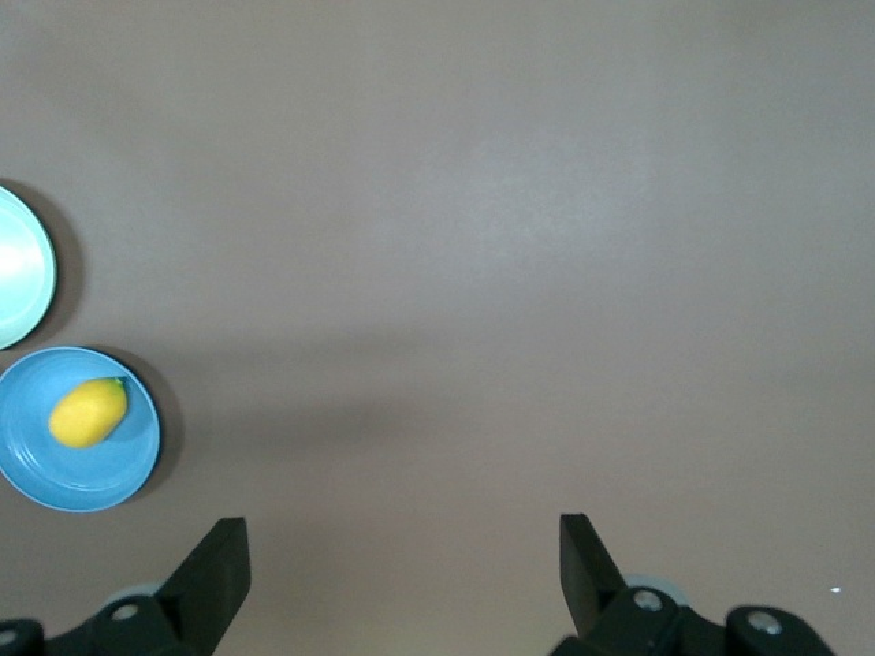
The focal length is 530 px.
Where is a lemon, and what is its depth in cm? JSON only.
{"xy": [88, 410], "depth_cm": 57.2}
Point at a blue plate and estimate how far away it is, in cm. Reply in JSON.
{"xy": [116, 472], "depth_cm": 63.4}
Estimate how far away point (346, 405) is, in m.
0.630
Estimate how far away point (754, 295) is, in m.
0.611
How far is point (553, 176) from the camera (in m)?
0.593
